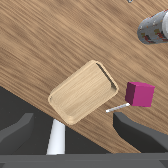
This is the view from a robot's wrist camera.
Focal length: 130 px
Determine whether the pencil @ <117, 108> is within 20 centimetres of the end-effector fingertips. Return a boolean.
False

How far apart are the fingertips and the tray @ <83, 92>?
About 27.2 centimetres

